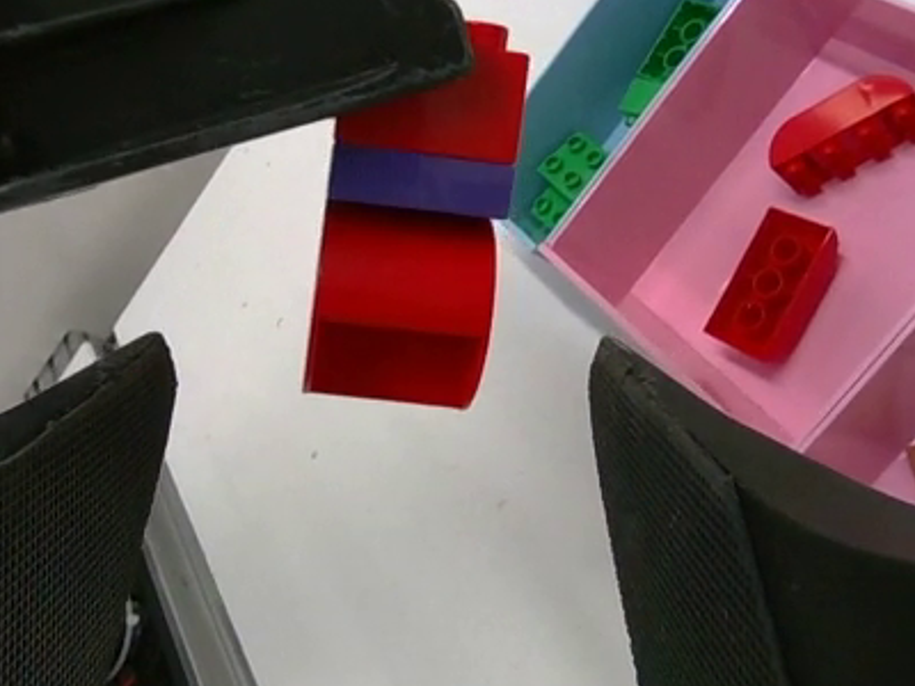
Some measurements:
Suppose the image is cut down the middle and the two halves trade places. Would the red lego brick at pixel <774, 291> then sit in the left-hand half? Yes.
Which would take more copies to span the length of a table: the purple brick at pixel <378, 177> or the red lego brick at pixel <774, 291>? The purple brick.
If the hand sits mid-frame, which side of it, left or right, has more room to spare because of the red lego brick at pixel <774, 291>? Left.
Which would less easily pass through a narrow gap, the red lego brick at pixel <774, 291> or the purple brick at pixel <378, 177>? The red lego brick.
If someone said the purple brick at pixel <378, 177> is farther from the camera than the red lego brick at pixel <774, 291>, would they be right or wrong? Wrong.
